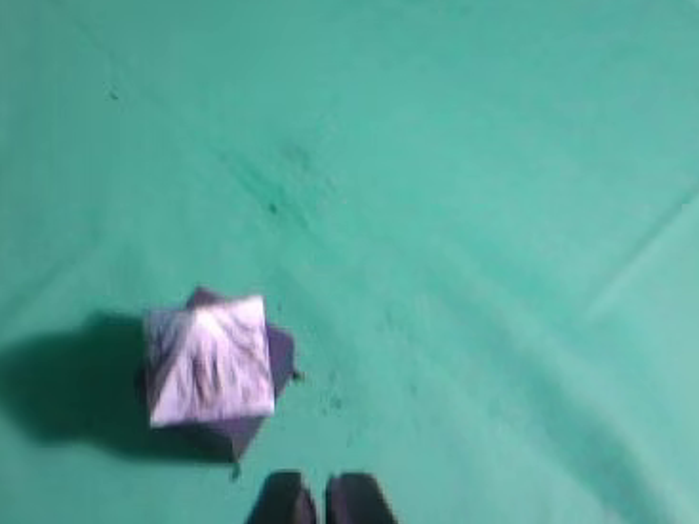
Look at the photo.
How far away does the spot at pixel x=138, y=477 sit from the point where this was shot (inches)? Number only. 19.3
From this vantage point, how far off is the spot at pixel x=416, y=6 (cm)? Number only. 64.4
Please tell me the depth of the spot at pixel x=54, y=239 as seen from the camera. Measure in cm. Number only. 55.1
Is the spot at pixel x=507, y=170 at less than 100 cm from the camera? Yes.
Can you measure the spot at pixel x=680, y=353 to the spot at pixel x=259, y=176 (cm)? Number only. 26.8
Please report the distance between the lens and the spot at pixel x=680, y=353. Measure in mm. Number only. 536
